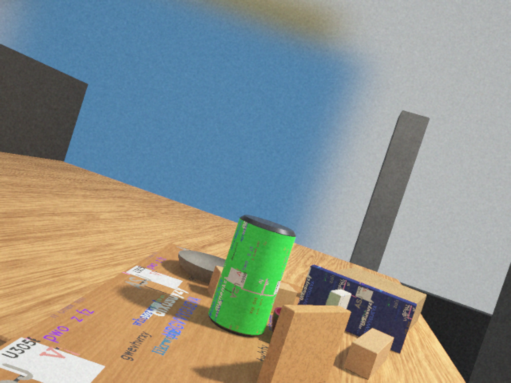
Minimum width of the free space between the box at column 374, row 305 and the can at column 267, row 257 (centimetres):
14.2cm
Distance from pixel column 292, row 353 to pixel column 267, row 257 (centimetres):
12.0cm
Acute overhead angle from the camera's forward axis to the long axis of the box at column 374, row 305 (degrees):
70 deg
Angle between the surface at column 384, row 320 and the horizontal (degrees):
90 deg
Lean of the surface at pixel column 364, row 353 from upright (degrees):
1 deg
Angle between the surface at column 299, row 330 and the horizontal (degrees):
90 deg
